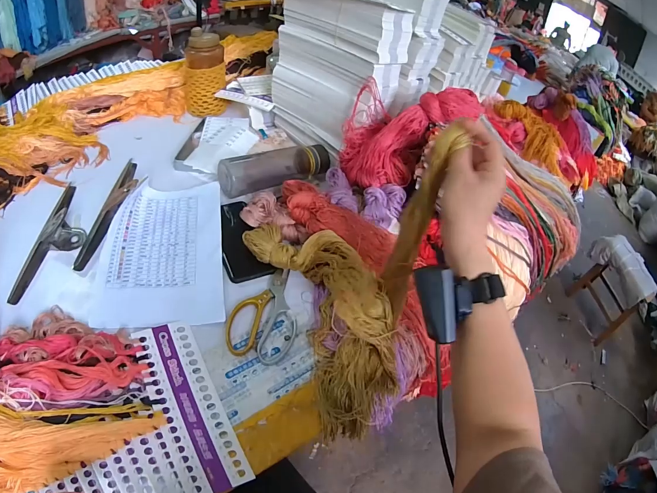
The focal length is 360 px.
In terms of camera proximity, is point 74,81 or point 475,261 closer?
point 475,261

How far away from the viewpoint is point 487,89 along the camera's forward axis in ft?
2.94

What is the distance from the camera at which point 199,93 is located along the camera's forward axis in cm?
79.1

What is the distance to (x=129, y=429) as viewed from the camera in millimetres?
347

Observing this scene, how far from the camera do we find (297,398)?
441 millimetres

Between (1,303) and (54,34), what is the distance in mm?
2238

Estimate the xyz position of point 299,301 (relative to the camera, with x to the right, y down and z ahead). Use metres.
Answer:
(-0.042, 0.082, 0.536)

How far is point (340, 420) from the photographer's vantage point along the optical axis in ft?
1.39

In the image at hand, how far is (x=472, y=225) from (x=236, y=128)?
61.3 cm

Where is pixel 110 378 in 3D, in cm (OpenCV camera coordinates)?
(-27.2, 16.5, 37.4)

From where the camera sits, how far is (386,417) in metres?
0.45

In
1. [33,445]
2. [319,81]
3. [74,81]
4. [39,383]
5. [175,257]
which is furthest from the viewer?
[74,81]

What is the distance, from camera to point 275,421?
0.41 m

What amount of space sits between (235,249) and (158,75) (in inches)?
24.90

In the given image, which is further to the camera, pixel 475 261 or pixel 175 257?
pixel 175 257

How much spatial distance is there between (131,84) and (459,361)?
3.138 feet

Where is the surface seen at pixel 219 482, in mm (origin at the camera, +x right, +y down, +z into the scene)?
(-117, 273, 340)

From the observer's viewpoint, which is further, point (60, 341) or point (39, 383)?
point (60, 341)

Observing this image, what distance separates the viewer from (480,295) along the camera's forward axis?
12.40 inches

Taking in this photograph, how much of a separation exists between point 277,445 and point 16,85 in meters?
2.33

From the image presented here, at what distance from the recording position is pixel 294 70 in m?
0.68

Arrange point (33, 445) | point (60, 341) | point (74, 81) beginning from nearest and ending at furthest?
point (33, 445)
point (60, 341)
point (74, 81)

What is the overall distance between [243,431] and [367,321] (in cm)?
20.4
